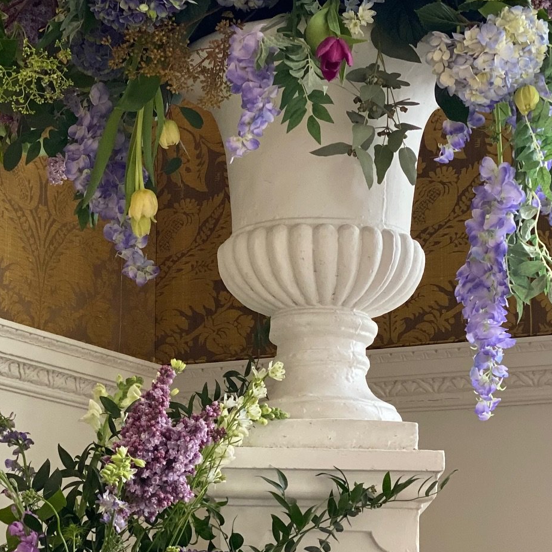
Physically, out of the white stone urn at pixel [323, 249] and the small white flower cluster at pixel [243, 416], the larger is the white stone urn.
Width-wise, the small white flower cluster at pixel [243, 416] comes in at 0.05 m.
The picture puts the white pedestal plinth at pixel [353, 545] at a depth of 2.16 m.
